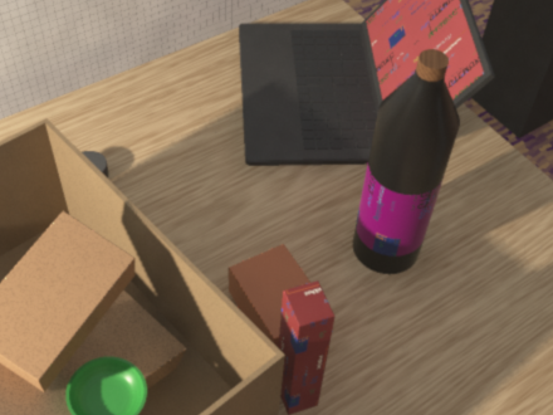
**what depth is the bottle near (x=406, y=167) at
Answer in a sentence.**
The bottle near (x=406, y=167) is at a depth of 829 mm.

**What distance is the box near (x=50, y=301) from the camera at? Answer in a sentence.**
The box near (x=50, y=301) sits 731 mm from the camera.

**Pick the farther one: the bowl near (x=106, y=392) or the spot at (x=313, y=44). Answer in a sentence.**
Of the bowl near (x=106, y=392) and the spot at (x=313, y=44), the one with the larger depth is the spot at (x=313, y=44).

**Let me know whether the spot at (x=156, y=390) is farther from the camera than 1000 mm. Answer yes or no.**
no

